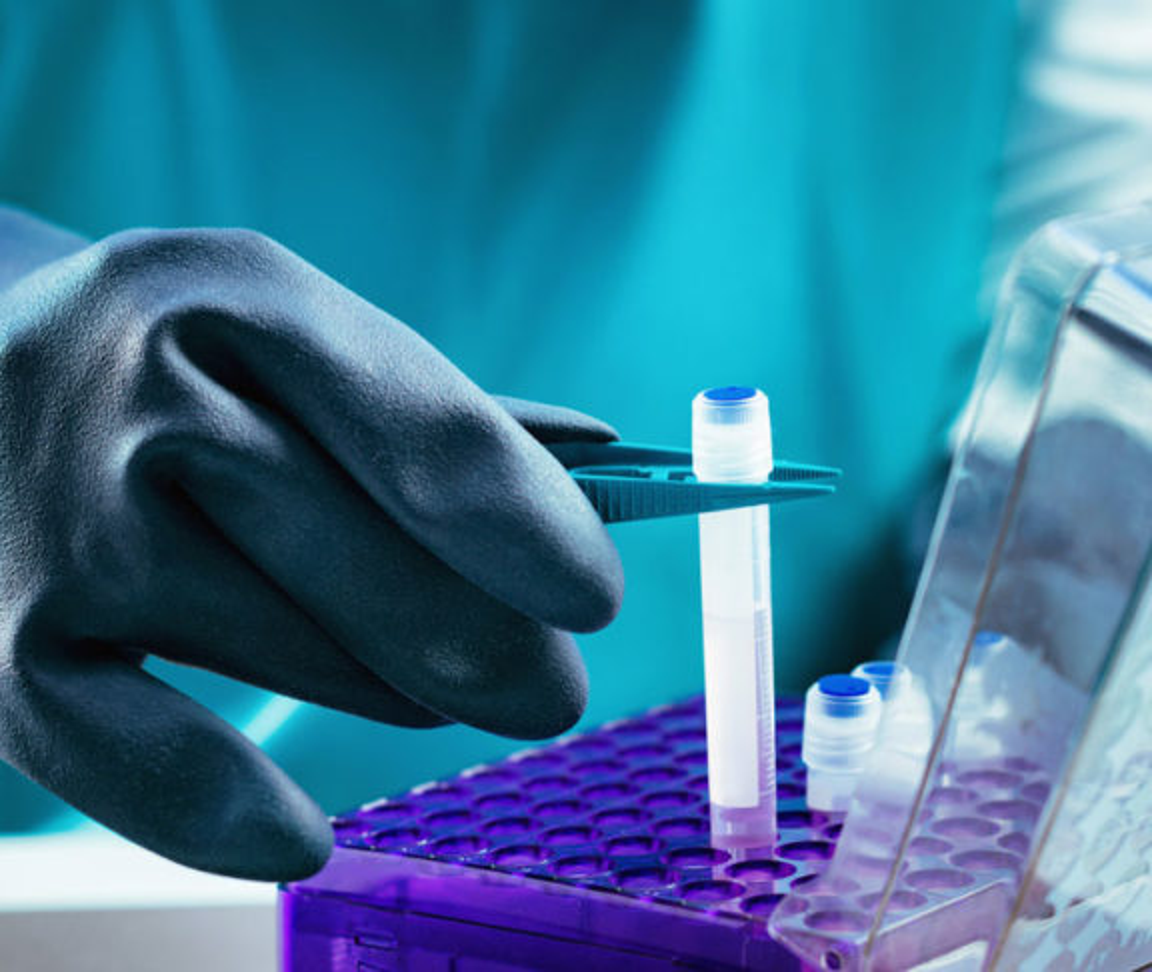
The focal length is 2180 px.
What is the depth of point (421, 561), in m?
0.35
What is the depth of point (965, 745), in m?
0.32
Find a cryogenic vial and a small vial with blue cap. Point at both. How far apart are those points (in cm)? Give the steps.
Cryogenic vial: pixel (737, 617), depth ≈ 38.3 cm
Small vial with blue cap: pixel (839, 739), depth ≈ 38.9 cm
Gap across the image ≈ 2.9 cm
Depth gap = 38.9 - 38.3 = 0.6 cm
Total distance = sqrt(gap across the image^2 + depth gap^2) = sqrt(2.9^2 + 0.6^2) = 3.0 cm
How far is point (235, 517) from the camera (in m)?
0.34
